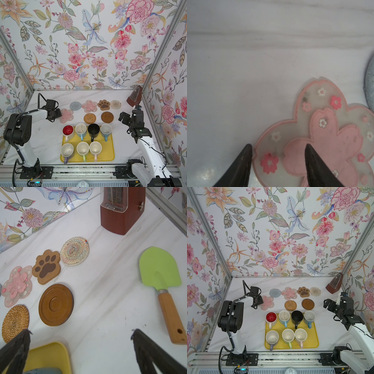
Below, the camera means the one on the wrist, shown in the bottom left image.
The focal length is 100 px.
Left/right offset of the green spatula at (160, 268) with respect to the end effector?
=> The left-right offset of the green spatula at (160, 268) with respect to the end effector is 18.4 cm right.
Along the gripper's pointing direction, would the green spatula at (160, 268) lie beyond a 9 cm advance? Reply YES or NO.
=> YES
